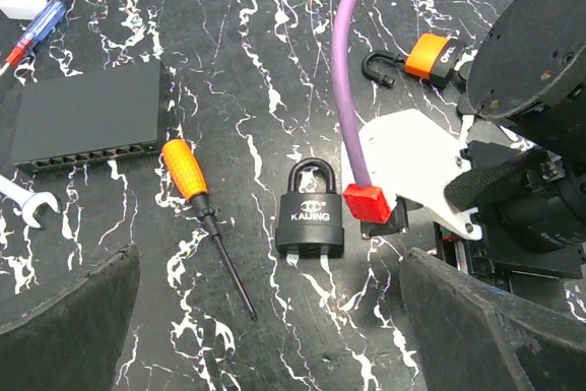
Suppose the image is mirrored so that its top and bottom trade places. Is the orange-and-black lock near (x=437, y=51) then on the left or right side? right
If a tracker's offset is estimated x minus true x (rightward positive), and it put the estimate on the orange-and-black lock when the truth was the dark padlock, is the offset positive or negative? positive
